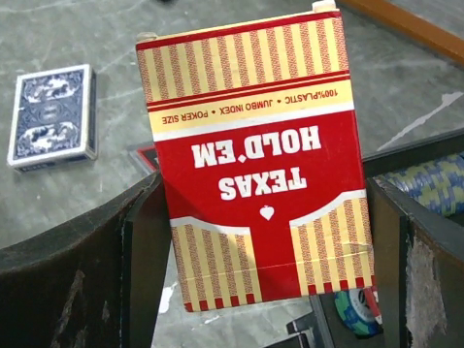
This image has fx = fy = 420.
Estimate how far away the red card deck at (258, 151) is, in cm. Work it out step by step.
Real span ≈ 8.9 cm
Edges: (237, 24), (283, 297)
Span in the image = √((283 − 237)² + (297 − 24)²) = 277 px
Distance from the camera = focal length × real span ÷ span in the image = 420 × 8.9 ÷ 277 = 13.5 cm
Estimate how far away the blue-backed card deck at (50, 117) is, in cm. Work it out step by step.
Real span ≈ 6.8 cm
Edges: (13, 118), (94, 117)
Span in the image = √((94 − 13)² + (118 − 117)²) = 81 px
Distance from the camera = focal length × real span ÷ span in the image = 420 × 6.8 ÷ 81 = 35.3 cm
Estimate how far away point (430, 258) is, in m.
0.075
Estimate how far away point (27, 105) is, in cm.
36.1
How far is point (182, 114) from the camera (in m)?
0.134
